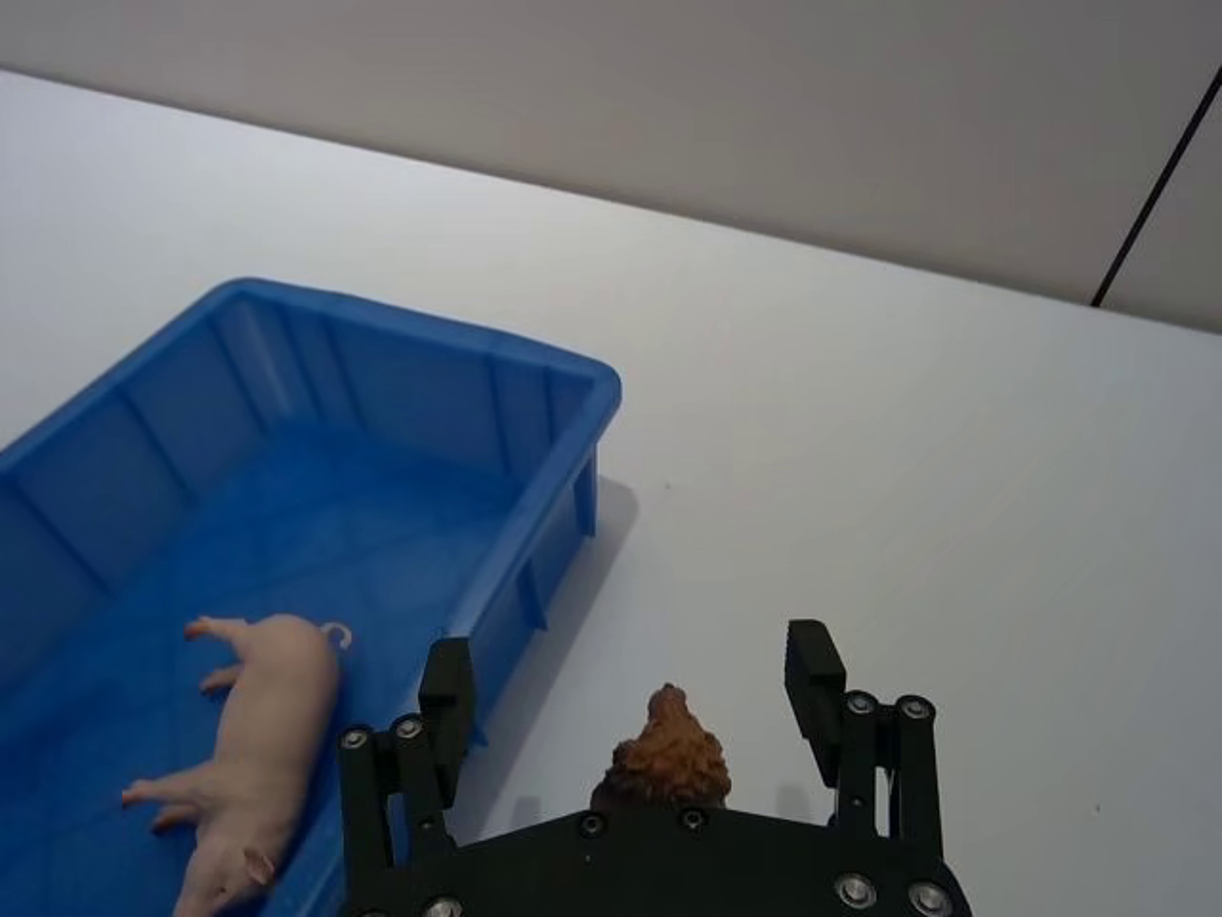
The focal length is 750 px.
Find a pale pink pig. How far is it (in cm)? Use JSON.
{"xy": [243, 797], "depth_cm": 20.7}
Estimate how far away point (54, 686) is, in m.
0.261
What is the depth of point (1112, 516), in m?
0.309
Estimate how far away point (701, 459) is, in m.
0.336
